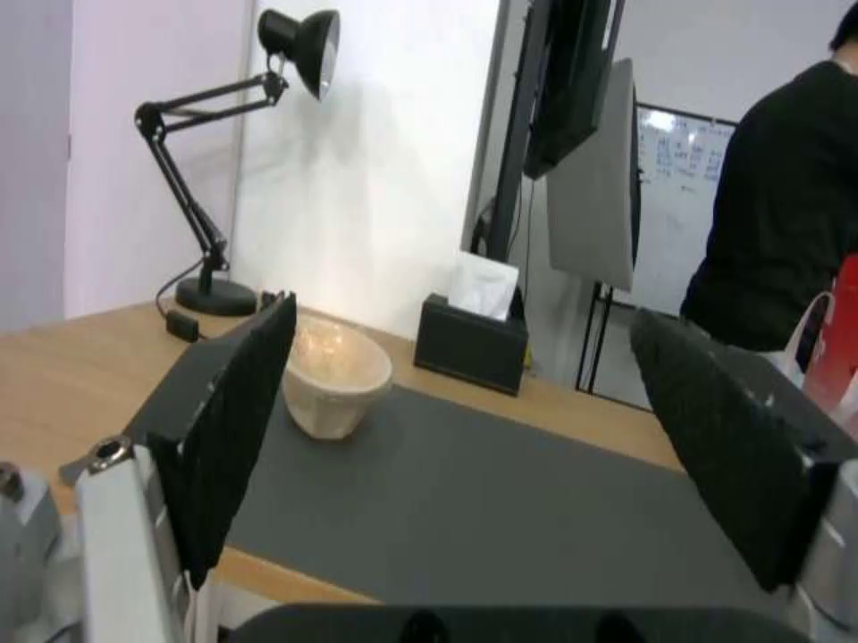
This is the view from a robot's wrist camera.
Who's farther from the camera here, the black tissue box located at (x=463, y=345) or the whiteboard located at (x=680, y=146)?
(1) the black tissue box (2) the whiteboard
2
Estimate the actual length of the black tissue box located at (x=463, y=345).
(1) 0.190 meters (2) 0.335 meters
1
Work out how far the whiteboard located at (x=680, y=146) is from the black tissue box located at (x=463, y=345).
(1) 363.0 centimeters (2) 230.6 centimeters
2
